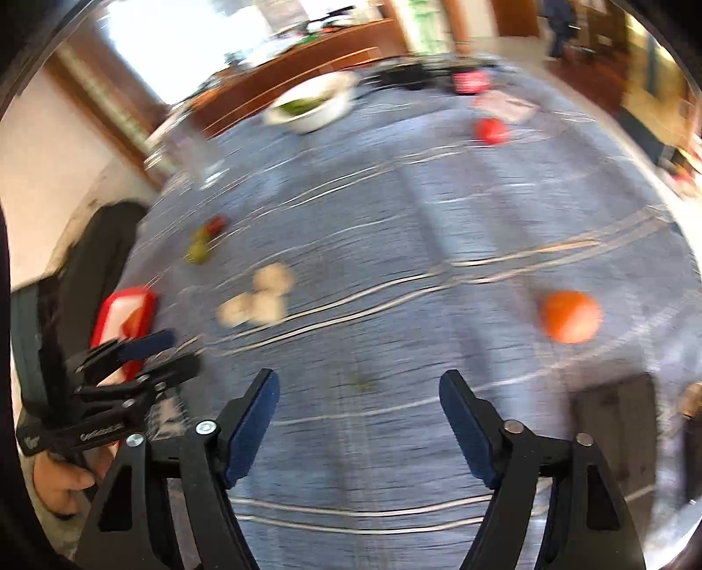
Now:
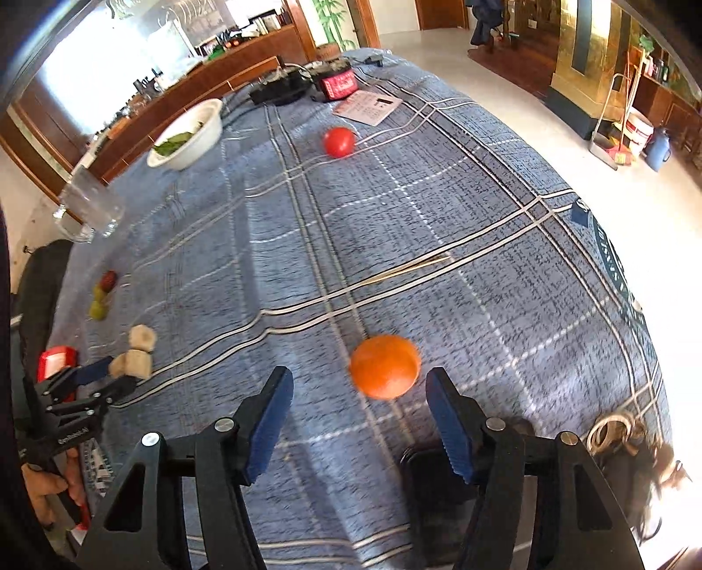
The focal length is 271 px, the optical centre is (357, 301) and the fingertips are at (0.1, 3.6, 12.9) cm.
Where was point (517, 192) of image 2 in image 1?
[636, 200]
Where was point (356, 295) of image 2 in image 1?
[531, 259]
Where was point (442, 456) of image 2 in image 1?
[614, 398]
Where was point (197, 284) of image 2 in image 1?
[348, 234]
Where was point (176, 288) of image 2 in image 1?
[319, 235]
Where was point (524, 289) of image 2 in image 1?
[648, 274]
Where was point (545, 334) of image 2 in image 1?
[664, 311]
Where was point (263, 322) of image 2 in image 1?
[451, 272]
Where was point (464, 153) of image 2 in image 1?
[596, 162]
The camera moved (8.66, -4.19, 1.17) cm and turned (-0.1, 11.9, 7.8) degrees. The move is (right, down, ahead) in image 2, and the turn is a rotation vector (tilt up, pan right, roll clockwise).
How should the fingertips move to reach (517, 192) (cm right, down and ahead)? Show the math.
In image 1: (636, 200)
Lens distortion: too large to triangulate
Depth by eye ≈ 16.5 cm
Right of the camera ≈ 12.0 cm
Down from the camera ≈ -8.2 cm
From the fingertips = (right, down, depth) - fingertips = (12.0, -8.2, 16.5) - (0.1, 3.6, 12.9) = (11.9, -11.8, 3.6) cm
If I closed now, would that point be between the fingertips? no
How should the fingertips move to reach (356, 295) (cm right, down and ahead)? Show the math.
In image 1: (531, 259)
Lens distortion: too large to triangulate
Depth by eye ≈ 17.7 cm
Right of the camera = (x - centre x) · depth / focal length = (356 - 357) · 17.7 / 271 = -0.1 cm
Down from the camera = (y - centre y) · depth / focal length = (295 - 301) · 17.7 / 271 = -0.4 cm
From the fingertips = (right, down, depth) - fingertips = (-0.1, -0.4, 17.7) - (0.1, 3.6, 12.9) = (-0.2, -4.0, 4.8) cm
If I closed now, would that point be between the fingertips? no
